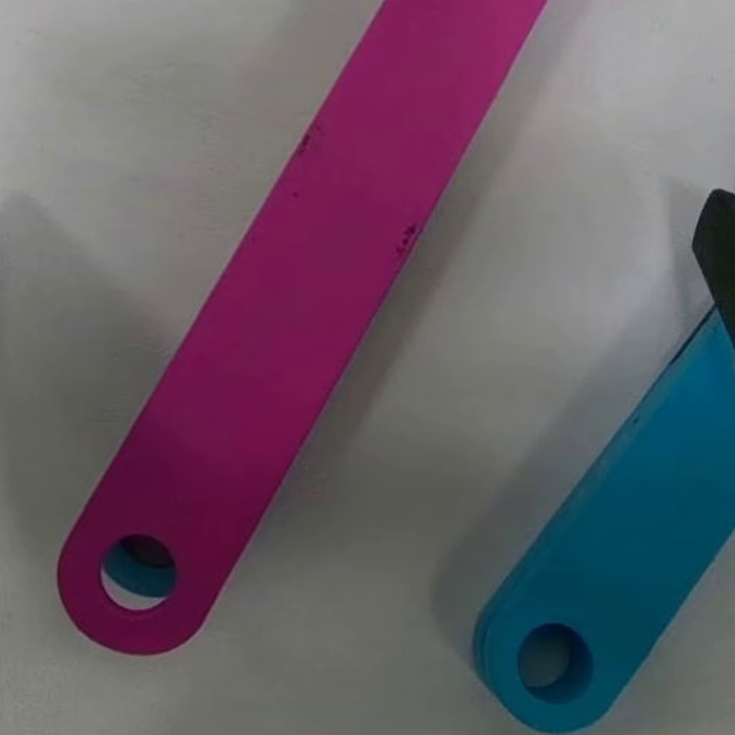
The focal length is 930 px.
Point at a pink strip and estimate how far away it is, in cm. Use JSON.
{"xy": [245, 385], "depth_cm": 11.8}
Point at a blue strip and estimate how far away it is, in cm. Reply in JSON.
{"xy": [607, 573], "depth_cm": 12.1}
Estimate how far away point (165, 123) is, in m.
0.14
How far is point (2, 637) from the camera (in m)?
0.12
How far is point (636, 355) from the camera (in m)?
0.13
